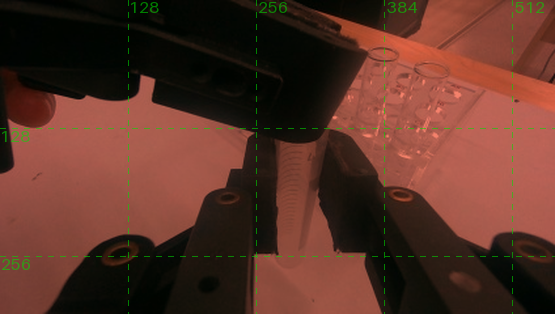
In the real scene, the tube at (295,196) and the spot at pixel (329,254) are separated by 10.4 centimetres, point to point.
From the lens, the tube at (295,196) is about 9.2 centimetres away.
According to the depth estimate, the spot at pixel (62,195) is 21.5 centimetres from the camera.
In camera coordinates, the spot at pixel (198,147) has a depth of 24.8 centimetres.
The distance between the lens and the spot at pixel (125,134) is 26.1 centimetres.
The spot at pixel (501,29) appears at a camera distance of 197.6 centimetres.
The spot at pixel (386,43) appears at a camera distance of 41.5 centimetres.
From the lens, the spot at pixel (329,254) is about 18.0 centimetres away.
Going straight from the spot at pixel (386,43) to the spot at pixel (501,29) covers 222.6 centimetres.
